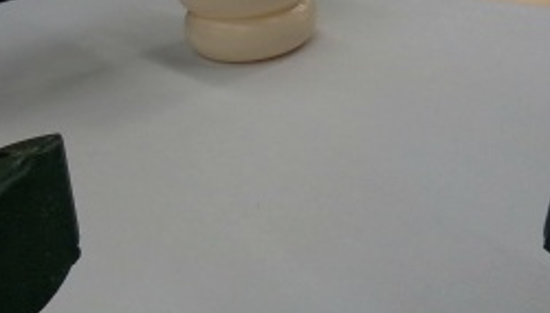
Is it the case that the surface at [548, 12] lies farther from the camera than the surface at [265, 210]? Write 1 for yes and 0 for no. 1
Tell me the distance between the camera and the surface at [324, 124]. roughly 268 millimeters
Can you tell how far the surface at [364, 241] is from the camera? roughly 191 millimeters
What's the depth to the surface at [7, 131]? roughly 305 millimeters
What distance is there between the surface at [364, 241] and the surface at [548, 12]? roughly 289 millimeters
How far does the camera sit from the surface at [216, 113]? roughly 292 millimeters
